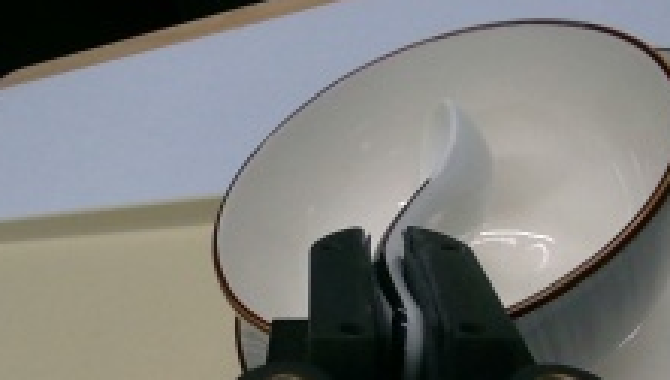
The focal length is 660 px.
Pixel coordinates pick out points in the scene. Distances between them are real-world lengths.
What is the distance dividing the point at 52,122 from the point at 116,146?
0.11 meters

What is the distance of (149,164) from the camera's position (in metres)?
0.39

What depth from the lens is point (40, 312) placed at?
306mm

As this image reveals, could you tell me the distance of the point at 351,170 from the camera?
0.653 ft

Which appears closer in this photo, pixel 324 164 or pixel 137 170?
pixel 324 164

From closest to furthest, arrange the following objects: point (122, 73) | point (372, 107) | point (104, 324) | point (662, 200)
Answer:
1. point (662, 200)
2. point (372, 107)
3. point (104, 324)
4. point (122, 73)

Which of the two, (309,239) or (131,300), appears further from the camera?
(131,300)

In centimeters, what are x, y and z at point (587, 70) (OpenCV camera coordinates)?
(6.5, -3.0, 17.3)

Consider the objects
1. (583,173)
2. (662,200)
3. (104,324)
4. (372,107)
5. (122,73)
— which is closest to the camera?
(662,200)

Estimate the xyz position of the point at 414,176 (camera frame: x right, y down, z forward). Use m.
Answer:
(0.024, -0.004, 0.197)

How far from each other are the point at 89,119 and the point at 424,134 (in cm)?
35.7

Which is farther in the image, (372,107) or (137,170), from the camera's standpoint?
(137,170)

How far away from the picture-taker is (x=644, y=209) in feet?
0.39

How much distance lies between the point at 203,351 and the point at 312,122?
3.98 inches

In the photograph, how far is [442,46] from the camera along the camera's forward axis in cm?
19.8

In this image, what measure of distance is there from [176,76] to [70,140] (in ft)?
0.28

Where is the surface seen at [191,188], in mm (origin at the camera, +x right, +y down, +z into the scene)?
(-76, 0, 347)

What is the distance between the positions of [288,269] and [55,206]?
0.27m

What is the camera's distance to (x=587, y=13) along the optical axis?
33.6cm

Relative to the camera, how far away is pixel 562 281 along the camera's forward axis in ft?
0.37

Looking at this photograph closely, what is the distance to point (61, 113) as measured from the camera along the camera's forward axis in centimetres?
51.5

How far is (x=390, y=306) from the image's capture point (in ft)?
0.31
